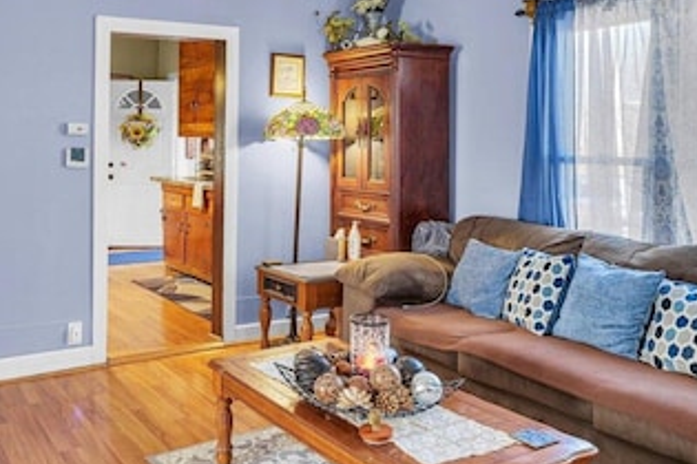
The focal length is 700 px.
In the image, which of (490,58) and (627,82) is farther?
(490,58)

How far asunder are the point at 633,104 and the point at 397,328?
159 cm

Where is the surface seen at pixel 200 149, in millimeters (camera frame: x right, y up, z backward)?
(-1766, 985, -8114)

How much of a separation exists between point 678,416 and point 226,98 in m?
3.04

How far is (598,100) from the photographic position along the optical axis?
12.3 feet

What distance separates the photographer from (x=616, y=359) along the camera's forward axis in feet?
10.1

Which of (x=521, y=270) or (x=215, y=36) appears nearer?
(x=521, y=270)

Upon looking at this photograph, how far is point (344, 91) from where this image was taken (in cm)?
481

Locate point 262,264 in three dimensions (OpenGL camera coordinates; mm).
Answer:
(-576, -198, -4603)

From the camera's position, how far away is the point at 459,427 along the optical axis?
2.37 meters

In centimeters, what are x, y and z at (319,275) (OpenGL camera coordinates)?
(-19, -24, -419)

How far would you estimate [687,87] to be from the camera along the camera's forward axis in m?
3.39

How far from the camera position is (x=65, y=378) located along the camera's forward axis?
3.88m

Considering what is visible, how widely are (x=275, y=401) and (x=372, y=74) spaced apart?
2593 millimetres

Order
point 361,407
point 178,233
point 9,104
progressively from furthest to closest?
point 178,233 > point 9,104 > point 361,407

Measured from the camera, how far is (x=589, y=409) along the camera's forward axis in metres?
2.85

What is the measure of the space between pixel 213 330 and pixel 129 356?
664 mm

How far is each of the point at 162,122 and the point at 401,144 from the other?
4696 millimetres

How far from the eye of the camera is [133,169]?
8.16 m

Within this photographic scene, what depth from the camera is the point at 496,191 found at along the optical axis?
4384 mm

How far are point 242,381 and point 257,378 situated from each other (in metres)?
0.06

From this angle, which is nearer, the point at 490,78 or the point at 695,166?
the point at 695,166

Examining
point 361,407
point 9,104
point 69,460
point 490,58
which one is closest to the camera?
point 361,407
